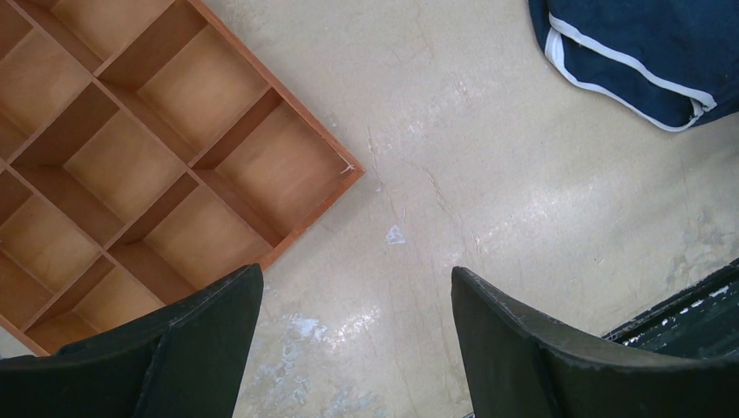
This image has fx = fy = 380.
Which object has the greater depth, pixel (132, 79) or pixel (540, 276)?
Pixel (540, 276)
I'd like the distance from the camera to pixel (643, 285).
13.4 inches
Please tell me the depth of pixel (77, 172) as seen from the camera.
11.9 inches
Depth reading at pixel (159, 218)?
11.7 inches
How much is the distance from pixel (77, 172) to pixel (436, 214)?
11.7 inches
